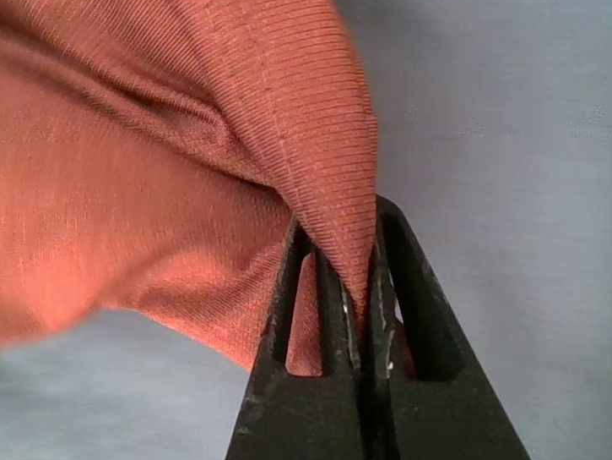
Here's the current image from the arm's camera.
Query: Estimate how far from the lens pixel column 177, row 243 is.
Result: 13.1 cm
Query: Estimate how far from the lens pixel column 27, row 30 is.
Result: 13.2 cm
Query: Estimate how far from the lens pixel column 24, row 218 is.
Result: 13.5 cm
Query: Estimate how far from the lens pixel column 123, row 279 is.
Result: 13.6 cm
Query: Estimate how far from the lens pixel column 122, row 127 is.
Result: 13.4 cm
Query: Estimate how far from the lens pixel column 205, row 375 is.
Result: 16.8 cm
